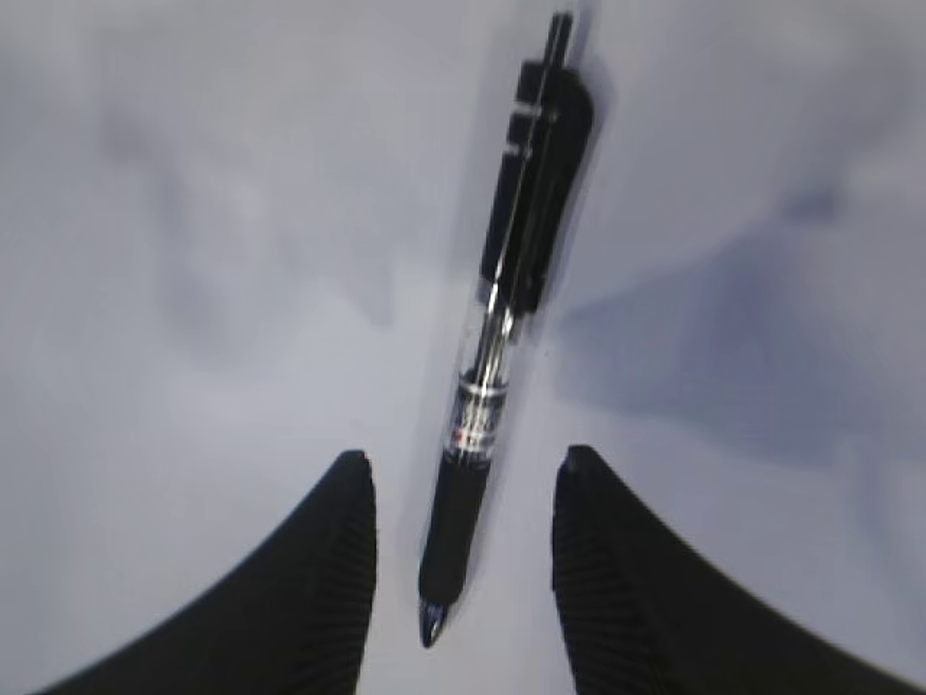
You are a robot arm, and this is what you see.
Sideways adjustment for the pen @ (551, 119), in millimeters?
19 millimeters right
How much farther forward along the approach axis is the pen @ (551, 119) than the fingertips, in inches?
1.7 inches
